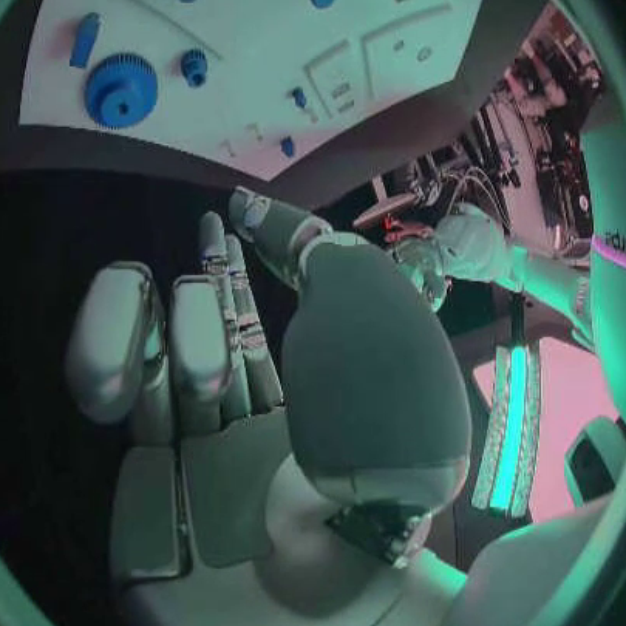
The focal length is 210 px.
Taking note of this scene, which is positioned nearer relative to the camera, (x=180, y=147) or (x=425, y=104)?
(x=180, y=147)

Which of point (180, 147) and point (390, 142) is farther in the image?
point (390, 142)

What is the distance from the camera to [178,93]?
113 millimetres

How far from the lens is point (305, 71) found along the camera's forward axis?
0.520ft

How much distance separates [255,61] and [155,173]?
6.89 inches

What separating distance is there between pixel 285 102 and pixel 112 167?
0.215 metres

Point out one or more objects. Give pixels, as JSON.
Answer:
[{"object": "gear", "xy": [121, 88]}]

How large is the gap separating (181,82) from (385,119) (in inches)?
13.29

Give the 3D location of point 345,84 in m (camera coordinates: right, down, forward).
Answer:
(0.046, -0.215, 0.186)

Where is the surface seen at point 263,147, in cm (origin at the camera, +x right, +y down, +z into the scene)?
(-6.9, -19.6, 26.1)

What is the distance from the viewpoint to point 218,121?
17.3 centimetres

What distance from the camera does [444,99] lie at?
0.877 feet

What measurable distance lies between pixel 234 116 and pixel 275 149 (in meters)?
0.108

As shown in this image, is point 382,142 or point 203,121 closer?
point 203,121

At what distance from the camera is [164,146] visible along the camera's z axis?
0.526 ft

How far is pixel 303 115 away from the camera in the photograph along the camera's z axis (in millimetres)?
228

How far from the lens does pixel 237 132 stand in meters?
0.205

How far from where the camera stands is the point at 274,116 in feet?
0.684
